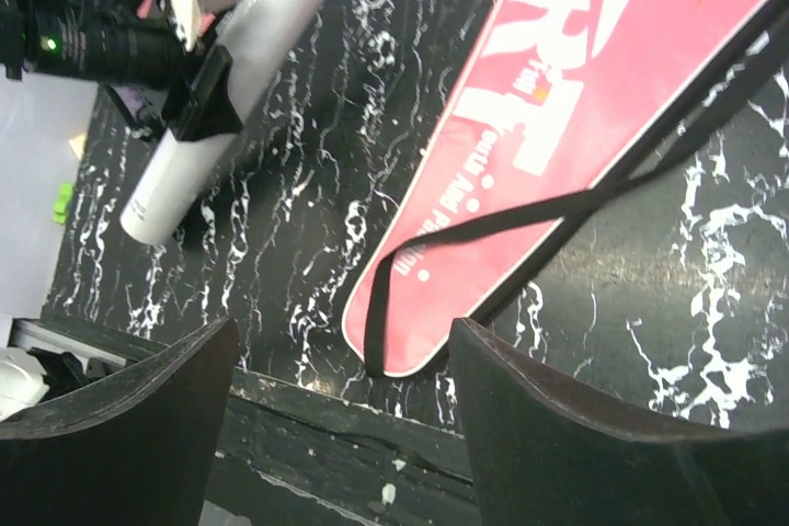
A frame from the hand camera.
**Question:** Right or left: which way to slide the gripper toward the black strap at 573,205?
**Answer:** right

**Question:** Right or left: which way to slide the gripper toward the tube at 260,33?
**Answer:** left

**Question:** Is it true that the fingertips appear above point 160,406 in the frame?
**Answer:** Yes

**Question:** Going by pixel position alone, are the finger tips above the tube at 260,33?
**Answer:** No

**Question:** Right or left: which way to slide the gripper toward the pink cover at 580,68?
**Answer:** right

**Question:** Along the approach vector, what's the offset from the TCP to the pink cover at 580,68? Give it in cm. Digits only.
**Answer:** 30.3

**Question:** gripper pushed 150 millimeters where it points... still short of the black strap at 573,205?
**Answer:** Yes

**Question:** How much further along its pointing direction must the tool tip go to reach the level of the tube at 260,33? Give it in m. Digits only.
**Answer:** 0.391

